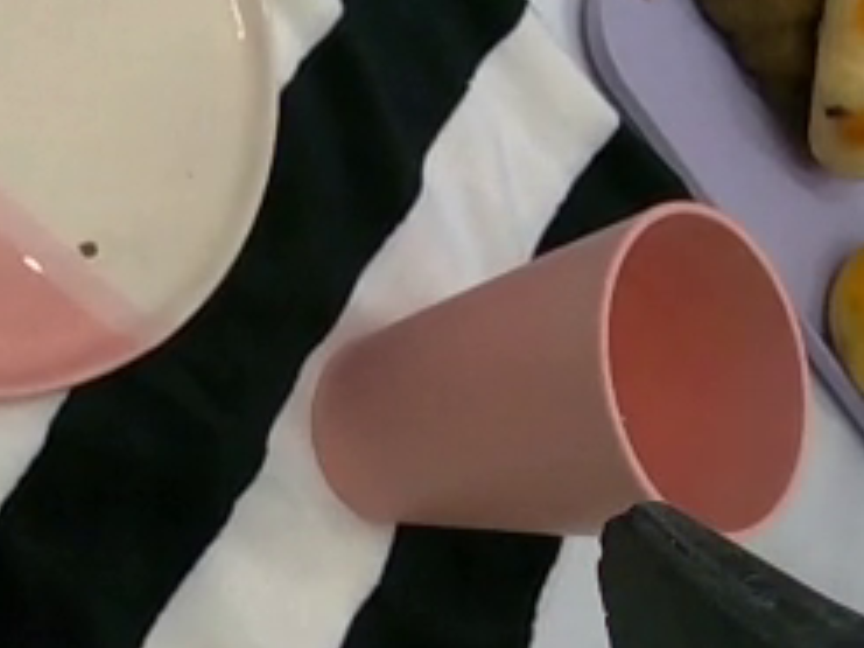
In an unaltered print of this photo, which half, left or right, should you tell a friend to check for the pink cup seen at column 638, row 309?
right
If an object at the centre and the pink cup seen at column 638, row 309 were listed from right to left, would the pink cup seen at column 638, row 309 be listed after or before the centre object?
before
